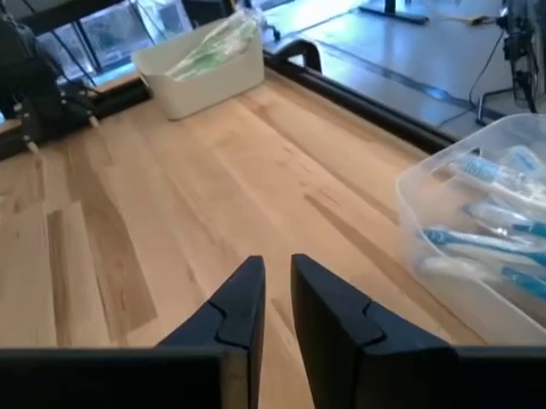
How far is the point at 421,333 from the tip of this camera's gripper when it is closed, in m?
0.05

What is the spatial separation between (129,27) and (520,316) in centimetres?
375.2

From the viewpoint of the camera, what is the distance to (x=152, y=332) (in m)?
0.30

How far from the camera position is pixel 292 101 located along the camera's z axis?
547 millimetres

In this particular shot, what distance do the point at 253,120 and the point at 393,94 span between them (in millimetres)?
1872

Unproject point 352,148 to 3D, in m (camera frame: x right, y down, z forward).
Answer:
(0.091, -0.066, 0.437)

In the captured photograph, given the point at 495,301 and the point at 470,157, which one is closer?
the point at 495,301

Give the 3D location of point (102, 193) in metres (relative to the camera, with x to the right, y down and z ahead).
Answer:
(-0.218, -0.014, 0.457)

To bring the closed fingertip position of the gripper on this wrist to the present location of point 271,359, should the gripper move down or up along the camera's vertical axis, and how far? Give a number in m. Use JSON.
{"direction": "down", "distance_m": 0.094}

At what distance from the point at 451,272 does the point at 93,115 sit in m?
0.58

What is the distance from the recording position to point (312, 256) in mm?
331

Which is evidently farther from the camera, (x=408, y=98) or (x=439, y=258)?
(x=408, y=98)

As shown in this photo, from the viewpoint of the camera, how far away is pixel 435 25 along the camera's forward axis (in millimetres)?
2784

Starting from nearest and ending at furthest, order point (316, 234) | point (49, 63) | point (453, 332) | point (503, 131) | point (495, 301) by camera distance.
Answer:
1. point (495, 301)
2. point (453, 332)
3. point (503, 131)
4. point (316, 234)
5. point (49, 63)

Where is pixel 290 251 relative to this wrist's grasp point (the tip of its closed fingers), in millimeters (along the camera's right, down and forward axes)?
(13, 25, 228)

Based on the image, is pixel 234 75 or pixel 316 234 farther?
pixel 234 75

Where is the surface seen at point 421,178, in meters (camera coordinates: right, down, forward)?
(0.107, -0.019, 0.276)

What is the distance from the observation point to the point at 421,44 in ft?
8.49

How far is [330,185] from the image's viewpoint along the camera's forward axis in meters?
0.40

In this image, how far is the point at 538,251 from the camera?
0.24 meters

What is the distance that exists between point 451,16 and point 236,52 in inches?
114.97

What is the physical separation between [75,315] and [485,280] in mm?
332

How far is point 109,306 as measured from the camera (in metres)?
0.32

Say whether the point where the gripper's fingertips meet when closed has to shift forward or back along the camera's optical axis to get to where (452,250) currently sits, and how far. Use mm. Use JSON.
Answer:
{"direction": "forward", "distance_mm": 164}

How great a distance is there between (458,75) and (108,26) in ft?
9.37

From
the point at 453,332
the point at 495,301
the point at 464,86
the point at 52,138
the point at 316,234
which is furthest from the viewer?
the point at 464,86

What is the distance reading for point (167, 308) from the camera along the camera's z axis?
12.34 inches
